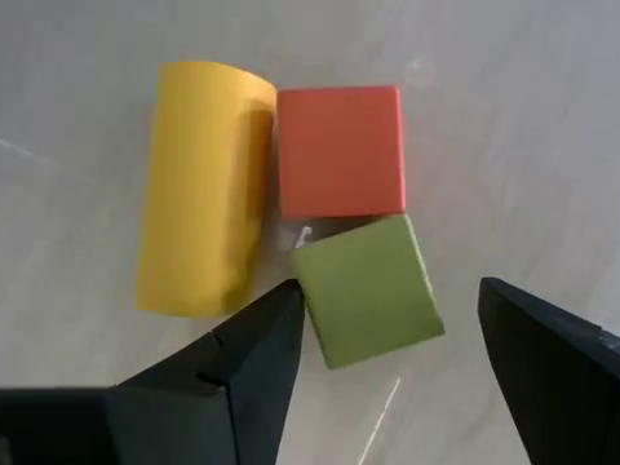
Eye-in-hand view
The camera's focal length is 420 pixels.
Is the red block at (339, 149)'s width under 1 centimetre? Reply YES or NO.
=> NO
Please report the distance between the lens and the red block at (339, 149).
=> Somewhere near 9.3 centimetres.
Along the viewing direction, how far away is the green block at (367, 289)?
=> Looks like 9.5 centimetres.
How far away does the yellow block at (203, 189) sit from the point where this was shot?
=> Close to 9.7 centimetres.
